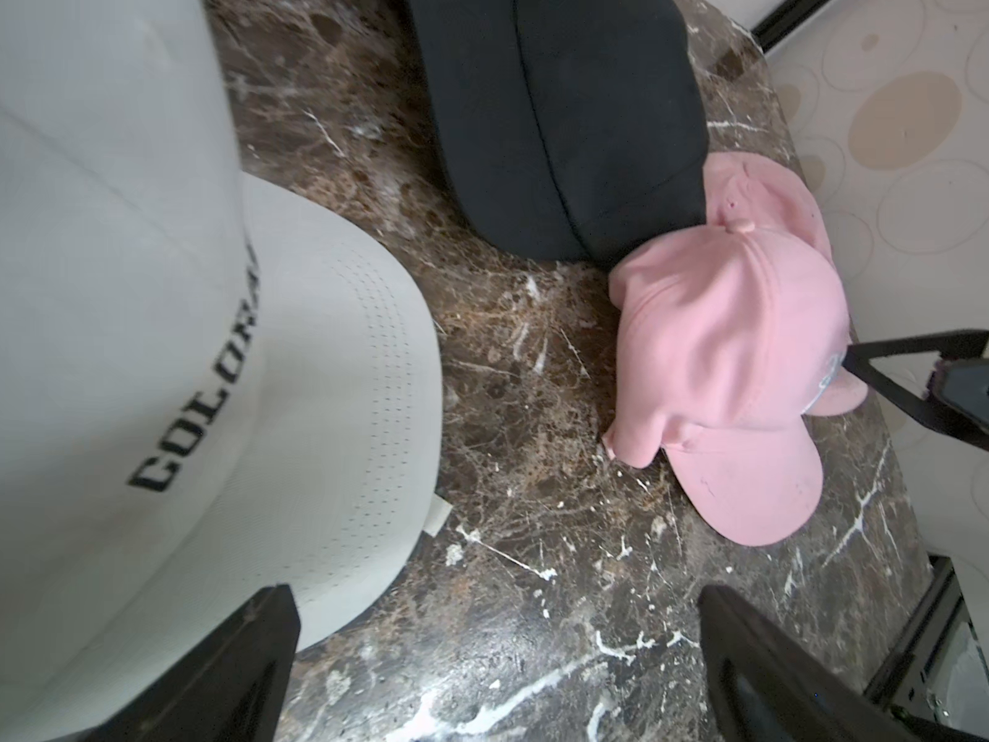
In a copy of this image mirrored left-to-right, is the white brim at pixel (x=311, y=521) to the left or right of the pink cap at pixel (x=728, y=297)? right
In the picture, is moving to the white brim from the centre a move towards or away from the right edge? away from
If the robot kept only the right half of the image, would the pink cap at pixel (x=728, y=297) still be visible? yes
